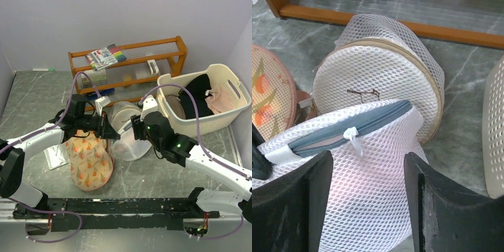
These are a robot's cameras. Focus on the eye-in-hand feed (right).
Input: fingertips to the zipper @ (360, 125), forward component along the gripper's pointing direction only?
1. 47 mm 2. 29 mm
Output: 2. 29 mm
